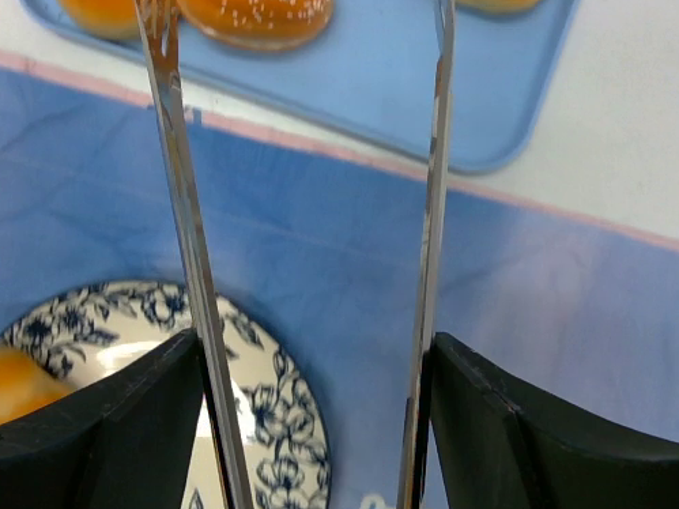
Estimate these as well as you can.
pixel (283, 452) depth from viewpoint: 305 millimeters
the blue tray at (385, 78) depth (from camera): 311 millimeters
